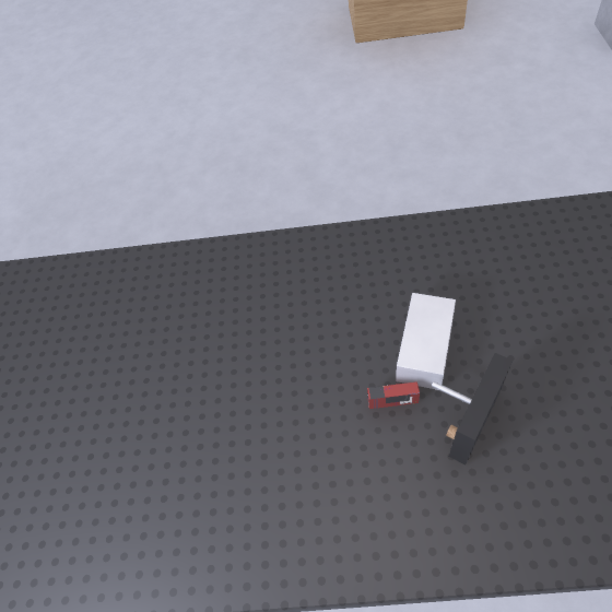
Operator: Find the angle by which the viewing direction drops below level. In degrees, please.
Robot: 55°
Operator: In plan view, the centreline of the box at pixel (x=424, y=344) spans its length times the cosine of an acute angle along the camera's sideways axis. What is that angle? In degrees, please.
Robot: 74°
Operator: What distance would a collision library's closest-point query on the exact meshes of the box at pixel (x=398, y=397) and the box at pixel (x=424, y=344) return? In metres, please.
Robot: 0.009 m
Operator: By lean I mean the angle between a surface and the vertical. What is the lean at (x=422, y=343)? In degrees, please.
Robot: 90°
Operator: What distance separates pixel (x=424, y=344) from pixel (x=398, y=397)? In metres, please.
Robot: 0.079 m
